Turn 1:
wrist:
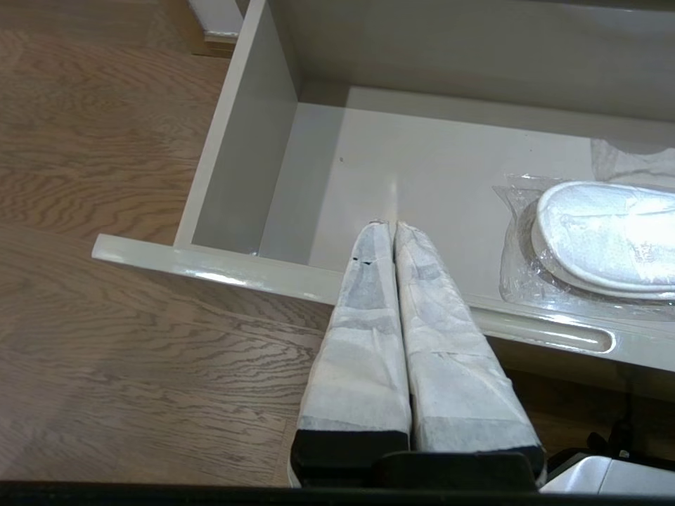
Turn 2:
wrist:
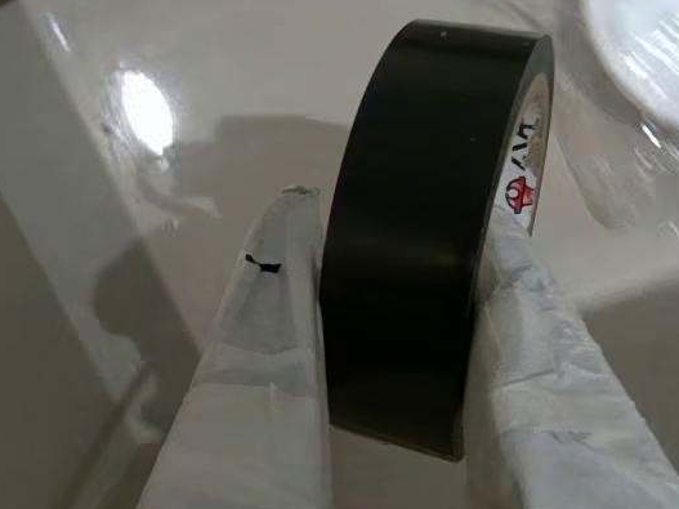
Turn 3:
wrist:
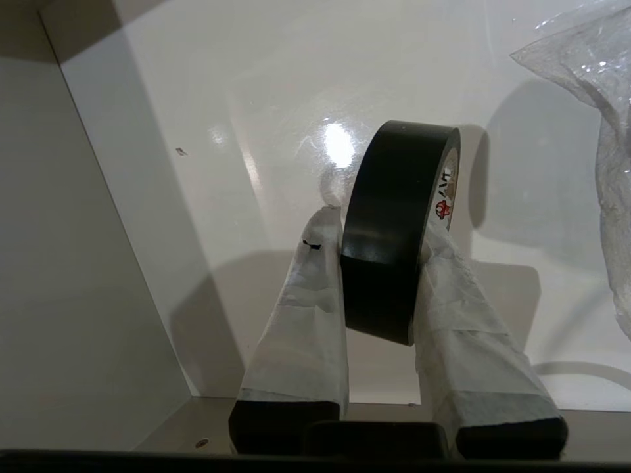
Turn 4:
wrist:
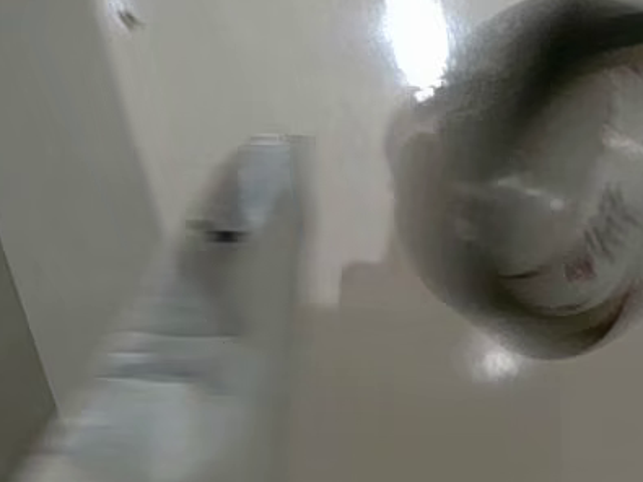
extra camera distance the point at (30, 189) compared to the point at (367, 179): 2.0 inches
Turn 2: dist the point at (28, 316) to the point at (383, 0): 9.5 inches
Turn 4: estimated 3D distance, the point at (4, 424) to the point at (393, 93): 6.3 inches
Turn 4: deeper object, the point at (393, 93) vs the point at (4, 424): The point at (4, 424)
